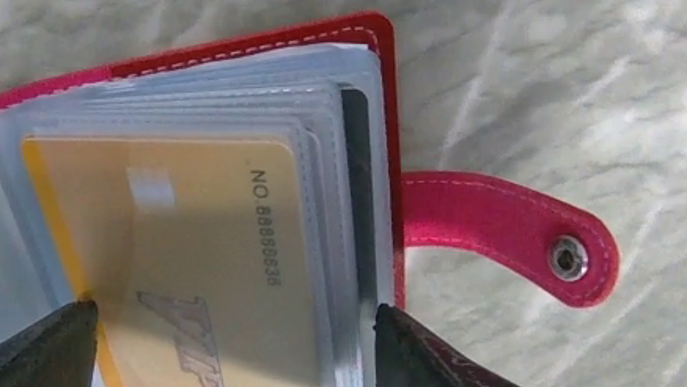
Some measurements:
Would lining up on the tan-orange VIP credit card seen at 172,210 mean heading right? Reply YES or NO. NO
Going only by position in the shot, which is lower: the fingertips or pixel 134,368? pixel 134,368
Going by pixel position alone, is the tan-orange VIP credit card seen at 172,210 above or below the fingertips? above
